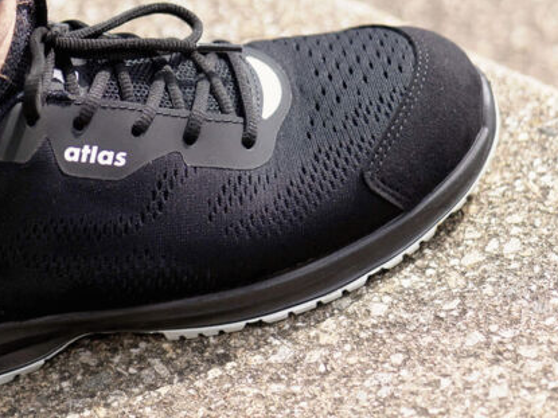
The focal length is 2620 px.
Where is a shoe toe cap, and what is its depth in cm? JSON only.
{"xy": [429, 122], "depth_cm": 104.4}
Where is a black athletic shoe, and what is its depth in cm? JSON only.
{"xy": [120, 204], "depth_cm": 100.5}
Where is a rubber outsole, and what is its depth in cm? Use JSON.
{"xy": [90, 329], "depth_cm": 103.2}
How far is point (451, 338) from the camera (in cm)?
102.2
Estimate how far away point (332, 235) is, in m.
1.027
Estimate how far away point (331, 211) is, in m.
1.024
